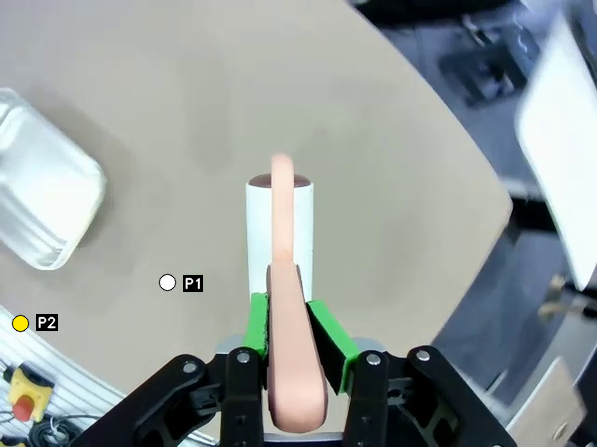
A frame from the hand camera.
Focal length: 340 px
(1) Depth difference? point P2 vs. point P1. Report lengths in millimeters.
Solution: Around 65 mm.
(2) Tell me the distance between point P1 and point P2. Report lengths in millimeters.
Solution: Around 363 mm.
